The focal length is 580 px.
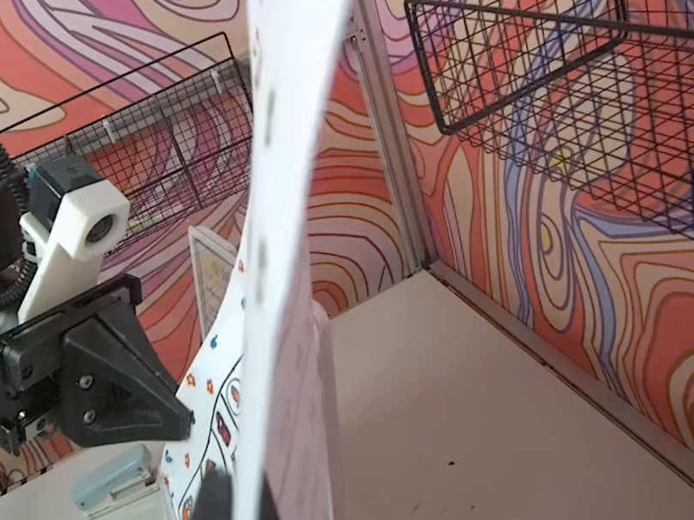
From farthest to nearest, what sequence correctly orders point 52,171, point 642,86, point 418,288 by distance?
point 418,288 → point 642,86 → point 52,171

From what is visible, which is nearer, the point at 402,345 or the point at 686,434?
the point at 686,434

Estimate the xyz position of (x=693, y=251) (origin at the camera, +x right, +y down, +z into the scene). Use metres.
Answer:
(0.278, -0.012, 0.541)

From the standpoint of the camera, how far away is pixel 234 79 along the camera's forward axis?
73.5cm

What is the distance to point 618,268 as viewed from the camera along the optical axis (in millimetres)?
626

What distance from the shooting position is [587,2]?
0.50 m

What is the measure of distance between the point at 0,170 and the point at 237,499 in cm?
31.9

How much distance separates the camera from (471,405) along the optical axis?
0.71 meters

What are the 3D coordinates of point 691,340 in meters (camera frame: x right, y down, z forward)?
(0.293, 0.059, 0.588)

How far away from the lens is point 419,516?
2.046ft

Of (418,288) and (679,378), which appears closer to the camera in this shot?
(679,378)

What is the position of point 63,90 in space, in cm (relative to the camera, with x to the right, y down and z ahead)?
(-36.6, -20.2, 67.0)

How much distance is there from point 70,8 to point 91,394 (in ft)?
1.72

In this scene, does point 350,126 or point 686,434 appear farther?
point 350,126

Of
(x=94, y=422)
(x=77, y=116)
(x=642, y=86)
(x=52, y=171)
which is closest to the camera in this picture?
(x=52, y=171)

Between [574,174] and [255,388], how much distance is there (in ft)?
1.93

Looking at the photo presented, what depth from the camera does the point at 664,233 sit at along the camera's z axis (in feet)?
1.83

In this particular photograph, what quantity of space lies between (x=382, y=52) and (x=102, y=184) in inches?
23.43

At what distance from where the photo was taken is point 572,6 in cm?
51.9

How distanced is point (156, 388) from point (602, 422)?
1.650ft

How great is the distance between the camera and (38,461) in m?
0.86

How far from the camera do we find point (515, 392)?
0.72 m

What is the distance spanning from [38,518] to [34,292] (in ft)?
1.83
